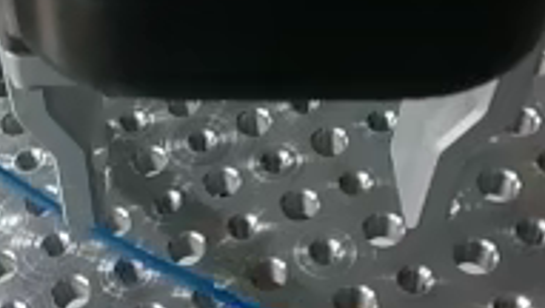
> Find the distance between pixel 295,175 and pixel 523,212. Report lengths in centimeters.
Approx. 5.2 centimeters.
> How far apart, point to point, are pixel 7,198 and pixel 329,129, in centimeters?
Approx. 8.2 centimeters.
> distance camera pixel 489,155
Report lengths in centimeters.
Approx. 20.9 centimeters.
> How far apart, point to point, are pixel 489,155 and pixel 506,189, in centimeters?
Approx. 1.0 centimeters.
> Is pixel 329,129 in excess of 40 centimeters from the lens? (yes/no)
No.
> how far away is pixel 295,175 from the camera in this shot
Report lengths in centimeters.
Approx. 20.9 centimeters.
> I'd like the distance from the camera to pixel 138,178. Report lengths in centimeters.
Approx. 21.2 centimeters.
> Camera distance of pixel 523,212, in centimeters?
Approx. 19.9 centimeters.
